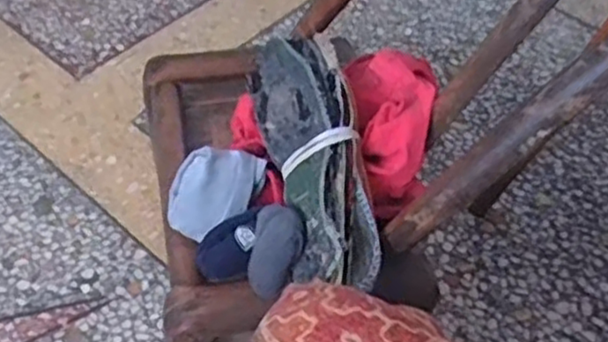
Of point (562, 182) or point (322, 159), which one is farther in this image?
point (562, 182)

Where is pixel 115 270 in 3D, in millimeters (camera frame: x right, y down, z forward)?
(-272, 143, 1009)

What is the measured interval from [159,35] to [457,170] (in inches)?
35.51

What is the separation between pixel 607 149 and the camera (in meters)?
1.200

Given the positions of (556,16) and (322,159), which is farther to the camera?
(556,16)

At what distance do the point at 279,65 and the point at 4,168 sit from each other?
62.6 centimetres

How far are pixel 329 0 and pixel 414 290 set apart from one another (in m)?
0.340

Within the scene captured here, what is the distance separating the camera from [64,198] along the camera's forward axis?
108.5 centimetres

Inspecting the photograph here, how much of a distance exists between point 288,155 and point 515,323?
19.30 inches

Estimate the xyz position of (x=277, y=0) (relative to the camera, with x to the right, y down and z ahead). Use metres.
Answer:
(-0.053, -0.338, 1.401)

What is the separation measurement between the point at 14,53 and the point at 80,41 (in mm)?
120

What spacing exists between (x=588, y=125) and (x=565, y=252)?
0.284m

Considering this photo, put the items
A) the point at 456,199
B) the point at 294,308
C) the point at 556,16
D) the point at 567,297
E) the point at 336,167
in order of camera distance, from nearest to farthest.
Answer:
the point at 294,308, the point at 456,199, the point at 336,167, the point at 567,297, the point at 556,16

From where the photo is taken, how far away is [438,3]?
4.675ft

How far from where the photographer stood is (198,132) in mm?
822

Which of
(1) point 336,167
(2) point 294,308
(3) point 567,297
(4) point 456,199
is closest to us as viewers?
(2) point 294,308

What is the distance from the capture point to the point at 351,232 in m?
0.637

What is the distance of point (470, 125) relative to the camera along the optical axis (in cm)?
121.5

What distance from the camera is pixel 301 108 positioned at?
2.203 ft

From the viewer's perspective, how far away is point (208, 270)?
661 millimetres

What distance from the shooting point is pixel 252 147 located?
0.740 meters

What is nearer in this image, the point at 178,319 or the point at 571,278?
the point at 178,319

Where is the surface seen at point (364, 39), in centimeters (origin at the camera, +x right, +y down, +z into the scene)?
(11.5, -25.1, 134.8)
